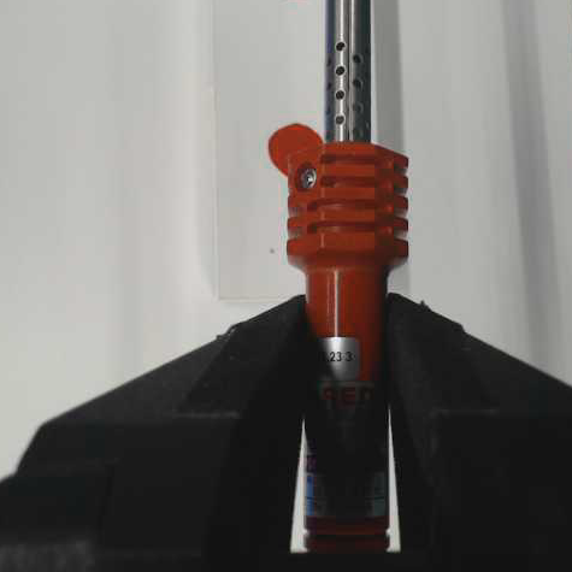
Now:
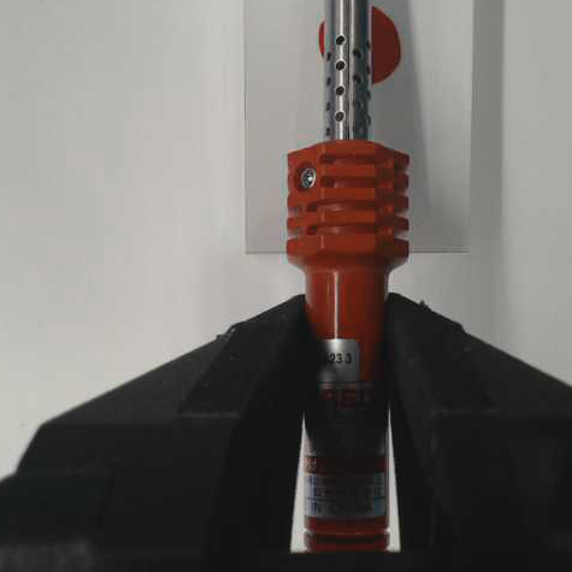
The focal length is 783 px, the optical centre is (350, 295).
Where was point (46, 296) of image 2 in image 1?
[75, 341]
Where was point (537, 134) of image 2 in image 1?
[438, 216]
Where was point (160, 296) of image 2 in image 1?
[160, 339]
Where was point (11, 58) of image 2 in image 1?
[54, 169]
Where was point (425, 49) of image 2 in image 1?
hidden
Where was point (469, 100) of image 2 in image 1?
hidden
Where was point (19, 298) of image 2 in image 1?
[55, 342]
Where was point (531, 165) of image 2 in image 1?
[434, 238]
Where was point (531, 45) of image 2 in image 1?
[430, 153]
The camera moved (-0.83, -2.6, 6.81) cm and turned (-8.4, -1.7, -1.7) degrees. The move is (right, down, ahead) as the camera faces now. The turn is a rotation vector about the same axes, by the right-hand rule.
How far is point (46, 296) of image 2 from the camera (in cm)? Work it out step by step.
In image 1: (75, 341)
Lens distortion: small
Corrected for the turn = (75, 341) rotated by (8.4, 1.7, 1.7) degrees = (101, 218)
Disparity in y = 218 - 296 = -78 px
Pixels from centre = 218 - 295 = -77 px
Depth = (focal length * move down - pixels from centre * move ahead) / disparity = (783 * (-2.6) - (-77) * 6.81) / (-78) = (-2035.8 - (-524.37)) / (-78) = -1511.43 / (-78) = 19.4 cm
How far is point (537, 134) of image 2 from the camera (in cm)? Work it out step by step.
In image 1: (438, 216)
Lens distortion: small
Corrected for the turn = (438, 216) rotated by (8.4, 1.7, 1.7) degrees = (468, 100)
Disparity in x = 468 - 537 = -69 px
Pixels from centre = 468 - 350 = 118 px
Depth = (focal length * move right - pixels from centre * move ahead) / disparity = (783 * (-0.83) - 118 * 6.81) / (-69) = (-649.89 - 803.58) / (-69) = -1453.47 / (-69) = 21.1 cm
